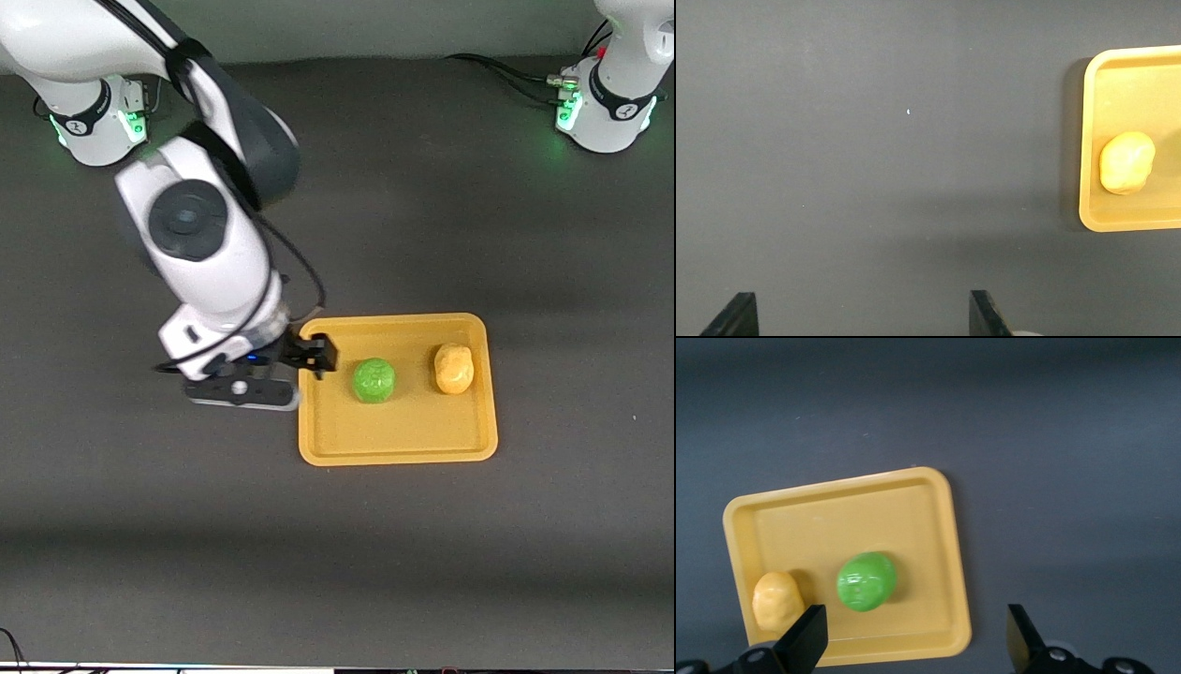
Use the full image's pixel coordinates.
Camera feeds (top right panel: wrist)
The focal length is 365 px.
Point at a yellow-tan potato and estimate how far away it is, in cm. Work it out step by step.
Position in the image: (1127, 162)
Edge pixels: (1127, 131), (1127, 195)
Span in the image = 195 − 131 = 64 px
True span ≈ 9.2 cm
Distance from the camera = focal length × true span ÷ span in the image = 365 × 9.2 ÷ 64 = 52.5 cm
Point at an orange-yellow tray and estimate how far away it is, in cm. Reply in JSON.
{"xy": [1087, 137], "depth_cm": 51.9}
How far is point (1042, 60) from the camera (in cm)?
52.6
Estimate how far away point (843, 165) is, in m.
0.561
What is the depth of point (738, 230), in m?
0.585
